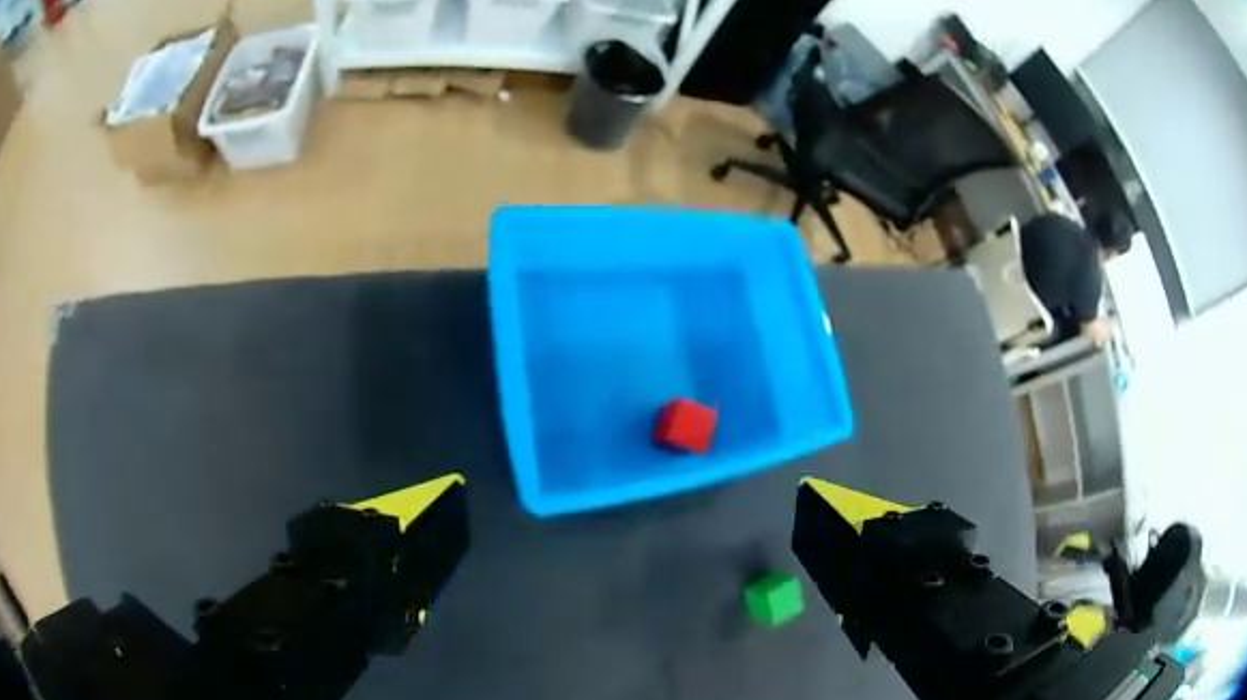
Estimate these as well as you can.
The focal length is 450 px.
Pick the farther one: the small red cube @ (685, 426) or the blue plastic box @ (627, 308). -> the blue plastic box
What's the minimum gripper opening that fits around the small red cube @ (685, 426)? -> about 0.039 metres
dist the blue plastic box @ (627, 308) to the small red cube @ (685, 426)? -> about 0.097 metres
